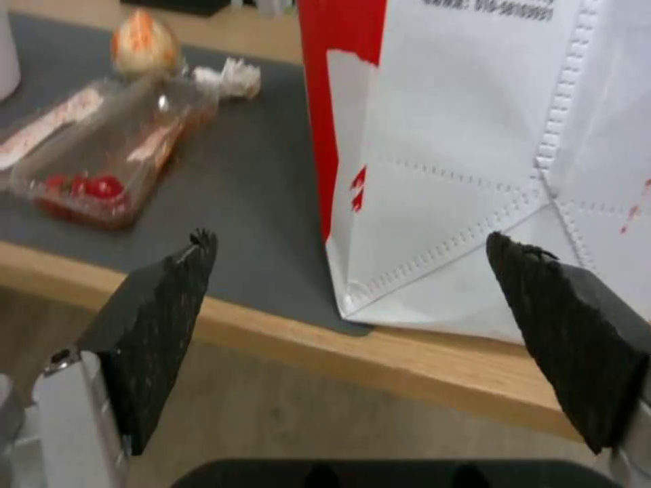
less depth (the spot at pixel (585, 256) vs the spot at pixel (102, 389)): The spot at pixel (102, 389).
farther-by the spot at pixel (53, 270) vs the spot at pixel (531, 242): 0.06 m.
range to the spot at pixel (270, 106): 0.44 m.
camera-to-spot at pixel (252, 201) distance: 0.31 m.
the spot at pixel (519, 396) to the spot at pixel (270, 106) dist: 0.37 m.
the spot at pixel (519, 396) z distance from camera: 0.21 m.
